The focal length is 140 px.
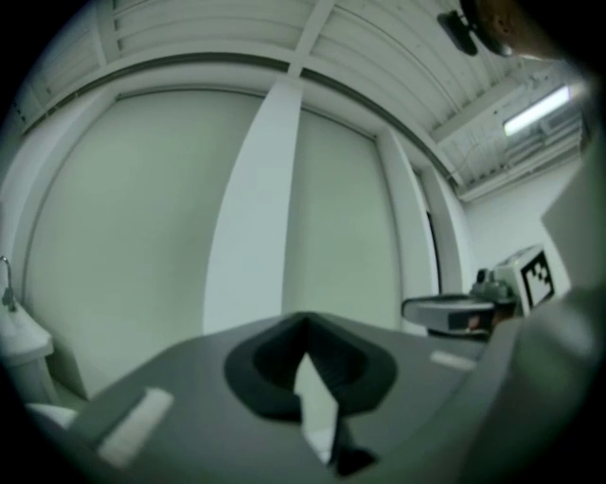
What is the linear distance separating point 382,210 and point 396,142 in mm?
671

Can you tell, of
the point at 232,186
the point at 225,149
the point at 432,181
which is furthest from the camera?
the point at 432,181

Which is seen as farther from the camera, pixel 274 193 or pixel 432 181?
pixel 432 181

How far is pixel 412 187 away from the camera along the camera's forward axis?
797mm

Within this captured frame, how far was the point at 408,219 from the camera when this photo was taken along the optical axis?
808 mm

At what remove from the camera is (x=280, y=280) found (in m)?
0.385

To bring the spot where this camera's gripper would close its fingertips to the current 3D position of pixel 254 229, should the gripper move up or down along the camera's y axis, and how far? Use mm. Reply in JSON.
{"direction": "up", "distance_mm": 90}

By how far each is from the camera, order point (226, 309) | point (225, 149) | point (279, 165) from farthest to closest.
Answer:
1. point (225, 149)
2. point (279, 165)
3. point (226, 309)

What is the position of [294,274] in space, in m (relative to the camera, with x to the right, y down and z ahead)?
(-0.041, 0.131, 0.561)

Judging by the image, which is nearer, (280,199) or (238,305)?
(238,305)

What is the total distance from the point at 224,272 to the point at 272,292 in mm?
135

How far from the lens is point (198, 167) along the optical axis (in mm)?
506

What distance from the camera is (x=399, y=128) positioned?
1.071m

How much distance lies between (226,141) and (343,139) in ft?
2.693

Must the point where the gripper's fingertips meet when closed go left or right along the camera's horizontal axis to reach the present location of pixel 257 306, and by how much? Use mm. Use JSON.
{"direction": "left", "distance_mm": 131}

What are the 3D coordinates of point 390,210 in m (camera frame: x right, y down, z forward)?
(0.610, -0.225, 0.908)

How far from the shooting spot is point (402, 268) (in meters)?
0.798

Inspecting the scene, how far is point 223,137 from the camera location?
1.911 feet

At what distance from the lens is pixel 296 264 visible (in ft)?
1.890

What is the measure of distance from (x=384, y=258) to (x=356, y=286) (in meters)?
0.277

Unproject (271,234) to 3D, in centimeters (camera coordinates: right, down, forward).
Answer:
(-9.6, -2.1, 40.7)

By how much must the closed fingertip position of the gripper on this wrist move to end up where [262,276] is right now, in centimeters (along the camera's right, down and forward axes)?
(-12.0, 4.0, 26.0)

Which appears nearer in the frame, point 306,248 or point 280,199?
point 280,199

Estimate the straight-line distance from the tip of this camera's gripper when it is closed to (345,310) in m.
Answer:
0.582

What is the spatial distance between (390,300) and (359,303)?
0.243m

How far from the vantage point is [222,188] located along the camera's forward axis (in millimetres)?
526

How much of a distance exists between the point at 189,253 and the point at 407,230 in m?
1.151
